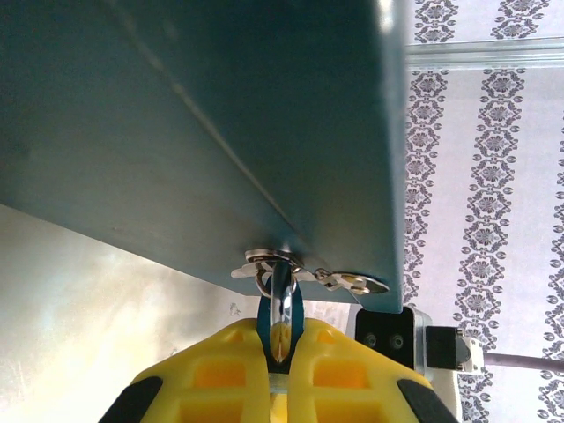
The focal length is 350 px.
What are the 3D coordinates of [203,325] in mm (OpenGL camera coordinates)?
(-37, -56, -176)

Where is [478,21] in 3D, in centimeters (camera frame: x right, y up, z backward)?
(36.7, 35.0, -62.2)

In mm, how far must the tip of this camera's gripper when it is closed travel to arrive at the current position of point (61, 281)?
66

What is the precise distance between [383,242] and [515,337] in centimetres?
66.1

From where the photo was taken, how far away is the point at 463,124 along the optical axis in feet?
2.216

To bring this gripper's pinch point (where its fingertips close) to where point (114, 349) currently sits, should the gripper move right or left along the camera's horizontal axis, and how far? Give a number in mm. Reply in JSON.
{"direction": "left", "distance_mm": 59}

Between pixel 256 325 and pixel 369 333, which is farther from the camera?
pixel 369 333

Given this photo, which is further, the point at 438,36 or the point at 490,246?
the point at 438,36

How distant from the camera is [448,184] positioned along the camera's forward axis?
0.662 metres

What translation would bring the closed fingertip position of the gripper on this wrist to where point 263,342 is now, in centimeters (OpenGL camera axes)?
(-0.4, 0.5, 1.4)

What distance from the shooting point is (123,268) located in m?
0.123

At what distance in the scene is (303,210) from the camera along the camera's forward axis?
6.1 cm

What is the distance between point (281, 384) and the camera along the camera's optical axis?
0.262 ft

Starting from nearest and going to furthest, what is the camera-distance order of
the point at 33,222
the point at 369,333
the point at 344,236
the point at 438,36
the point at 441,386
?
the point at 344,236 < the point at 33,222 < the point at 441,386 < the point at 369,333 < the point at 438,36

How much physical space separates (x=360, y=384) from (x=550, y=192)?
70.6cm

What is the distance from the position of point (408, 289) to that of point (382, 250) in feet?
2.073

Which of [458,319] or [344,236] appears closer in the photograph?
[344,236]

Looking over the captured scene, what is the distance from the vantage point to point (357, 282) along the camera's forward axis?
0.092 metres

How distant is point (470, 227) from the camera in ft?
2.075

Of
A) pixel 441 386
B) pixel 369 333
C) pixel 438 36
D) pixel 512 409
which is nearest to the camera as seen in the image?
pixel 441 386

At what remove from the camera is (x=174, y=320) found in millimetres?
153

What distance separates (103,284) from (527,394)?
68.7 cm

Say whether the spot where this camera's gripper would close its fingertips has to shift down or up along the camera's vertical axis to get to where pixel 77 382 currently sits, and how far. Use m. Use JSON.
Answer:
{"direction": "down", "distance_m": 0.020}

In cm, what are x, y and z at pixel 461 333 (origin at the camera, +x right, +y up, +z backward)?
(10.5, -6.7, -19.4)

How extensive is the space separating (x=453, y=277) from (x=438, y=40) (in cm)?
46.5

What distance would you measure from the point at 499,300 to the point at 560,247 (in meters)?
0.133

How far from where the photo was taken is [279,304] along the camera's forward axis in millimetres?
78
